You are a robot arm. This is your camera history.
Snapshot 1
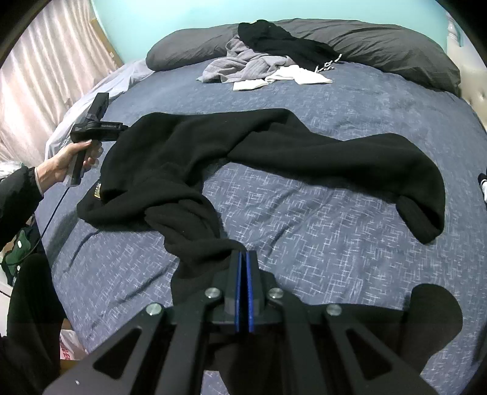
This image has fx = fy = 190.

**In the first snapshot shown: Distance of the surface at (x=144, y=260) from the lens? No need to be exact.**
24 cm

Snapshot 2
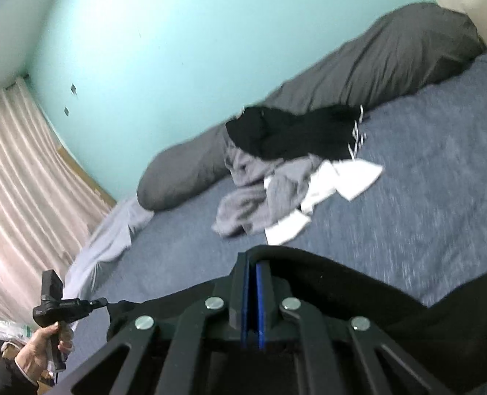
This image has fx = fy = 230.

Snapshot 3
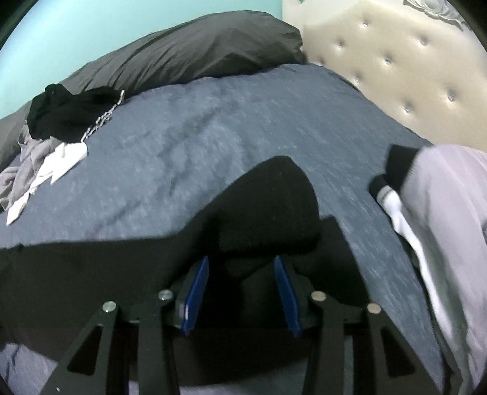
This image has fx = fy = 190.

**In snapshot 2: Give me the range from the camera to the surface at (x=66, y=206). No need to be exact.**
154 cm

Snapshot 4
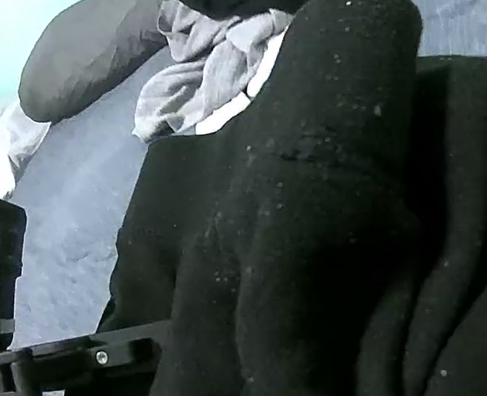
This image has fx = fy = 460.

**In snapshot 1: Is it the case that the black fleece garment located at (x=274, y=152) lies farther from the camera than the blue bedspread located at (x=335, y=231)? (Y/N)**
Y

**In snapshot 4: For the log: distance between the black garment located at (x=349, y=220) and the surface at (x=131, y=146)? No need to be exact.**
83 cm

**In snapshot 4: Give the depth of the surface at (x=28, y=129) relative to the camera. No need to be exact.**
148 cm

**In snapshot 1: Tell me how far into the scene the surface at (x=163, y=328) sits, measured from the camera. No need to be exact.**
6 cm

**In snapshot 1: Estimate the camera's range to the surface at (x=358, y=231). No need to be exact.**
20 cm

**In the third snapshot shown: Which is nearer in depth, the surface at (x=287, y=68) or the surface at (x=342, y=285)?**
The surface at (x=342, y=285)

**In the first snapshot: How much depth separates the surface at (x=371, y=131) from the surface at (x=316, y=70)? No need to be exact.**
20 cm

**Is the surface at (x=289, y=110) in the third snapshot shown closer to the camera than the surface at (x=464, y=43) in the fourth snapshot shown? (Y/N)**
Y

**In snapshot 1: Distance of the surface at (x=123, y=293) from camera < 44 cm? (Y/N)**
Y

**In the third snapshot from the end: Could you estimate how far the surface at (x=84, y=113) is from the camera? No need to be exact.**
136 cm

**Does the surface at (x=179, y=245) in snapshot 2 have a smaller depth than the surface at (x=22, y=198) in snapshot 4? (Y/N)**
Y

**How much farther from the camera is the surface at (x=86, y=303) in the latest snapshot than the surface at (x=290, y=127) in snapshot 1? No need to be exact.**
35 cm

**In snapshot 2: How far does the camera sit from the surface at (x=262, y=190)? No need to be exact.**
59 cm

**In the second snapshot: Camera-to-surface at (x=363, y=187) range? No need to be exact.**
41 cm

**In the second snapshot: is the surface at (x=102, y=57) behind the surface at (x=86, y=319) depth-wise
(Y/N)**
Y

